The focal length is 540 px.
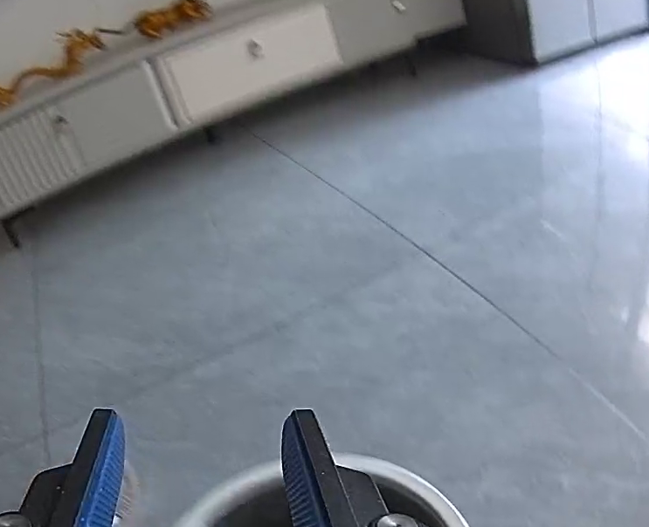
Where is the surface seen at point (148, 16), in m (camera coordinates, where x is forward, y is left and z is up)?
(1.508, 0.515, 0.790)

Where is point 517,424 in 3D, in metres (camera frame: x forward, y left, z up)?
(0.682, -0.272, -0.211)

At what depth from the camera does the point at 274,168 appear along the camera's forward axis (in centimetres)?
147.8

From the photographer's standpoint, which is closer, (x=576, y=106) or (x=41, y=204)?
(x=576, y=106)

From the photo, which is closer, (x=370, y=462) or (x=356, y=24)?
(x=370, y=462)

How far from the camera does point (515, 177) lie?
1.197 metres

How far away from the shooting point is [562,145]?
1.284 m

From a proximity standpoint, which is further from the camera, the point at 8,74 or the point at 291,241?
the point at 8,74

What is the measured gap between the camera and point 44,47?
1.477 metres

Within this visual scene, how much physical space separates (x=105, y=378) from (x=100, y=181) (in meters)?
1.019

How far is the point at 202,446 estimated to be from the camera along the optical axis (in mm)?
749

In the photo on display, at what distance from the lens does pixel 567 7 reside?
5.470 ft

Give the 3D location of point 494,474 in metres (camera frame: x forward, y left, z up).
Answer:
(0.629, -0.228, -0.260)

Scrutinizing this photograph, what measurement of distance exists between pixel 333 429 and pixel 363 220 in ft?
1.802

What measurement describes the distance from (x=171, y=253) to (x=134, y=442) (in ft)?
1.815

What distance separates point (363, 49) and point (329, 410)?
4.444 ft

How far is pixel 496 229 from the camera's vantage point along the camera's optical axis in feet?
3.457

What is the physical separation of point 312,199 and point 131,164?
0.810m

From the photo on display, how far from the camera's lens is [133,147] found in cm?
152.3

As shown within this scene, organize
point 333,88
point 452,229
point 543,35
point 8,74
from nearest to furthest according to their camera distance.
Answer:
point 452,229 < point 8,74 < point 543,35 < point 333,88

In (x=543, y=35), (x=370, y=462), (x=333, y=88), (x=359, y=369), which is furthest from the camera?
(x=333, y=88)

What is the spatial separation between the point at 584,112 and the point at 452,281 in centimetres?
85.3

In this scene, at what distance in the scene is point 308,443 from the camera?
0.101m
